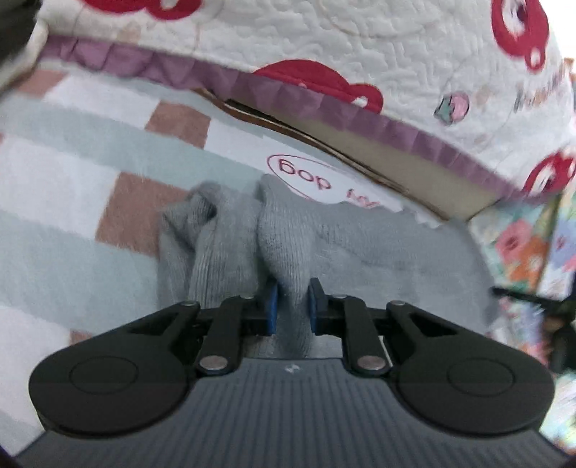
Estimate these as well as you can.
depth reading for the quilted cover at (324, 43) (mm):
296
depth reading for the surface at (95, 293) (mm):
127
depth reading for the surface at (240, 137) (mm):
309
depth reading for the surface at (181, 345) (mm):
70
depth reading for the surface at (362, 312) (mm):
87
